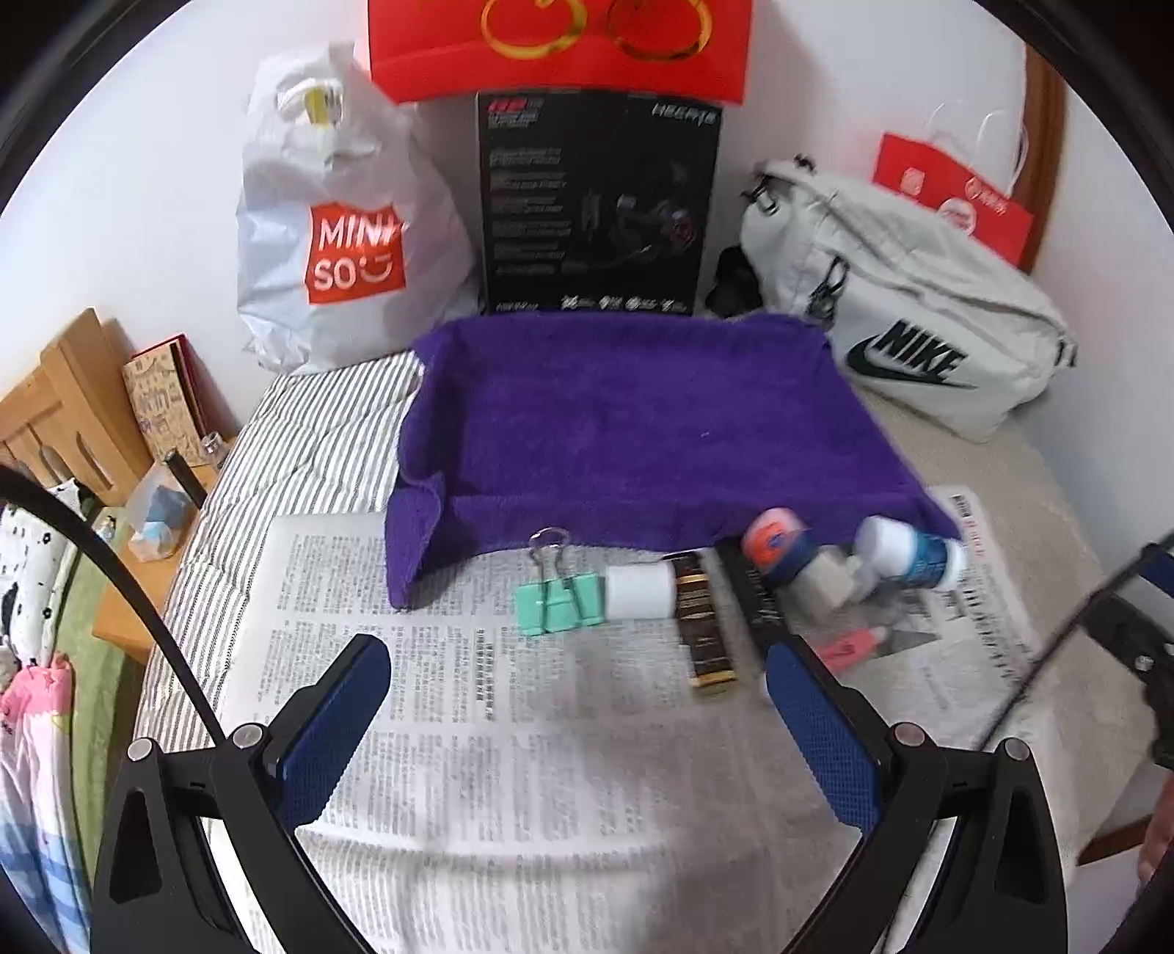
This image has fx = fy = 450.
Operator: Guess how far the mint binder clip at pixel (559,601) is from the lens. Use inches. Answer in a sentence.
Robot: The mint binder clip at pixel (559,601) sits 8.5 in from the camera.
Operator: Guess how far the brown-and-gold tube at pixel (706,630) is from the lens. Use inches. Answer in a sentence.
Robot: The brown-and-gold tube at pixel (706,630) sits 8.4 in from the camera.
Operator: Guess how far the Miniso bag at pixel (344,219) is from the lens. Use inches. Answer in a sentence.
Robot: The Miniso bag at pixel (344,219) sits 10.0 in from the camera.
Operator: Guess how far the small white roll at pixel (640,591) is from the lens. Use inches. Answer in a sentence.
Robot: The small white roll at pixel (640,591) sits 8.3 in from the camera.
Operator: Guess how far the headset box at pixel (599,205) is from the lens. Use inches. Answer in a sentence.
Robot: The headset box at pixel (599,205) sits 13.0 in from the camera.
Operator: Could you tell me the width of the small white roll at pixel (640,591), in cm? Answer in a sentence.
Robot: Measured across, the small white roll at pixel (640,591) comes to 3.5 cm.
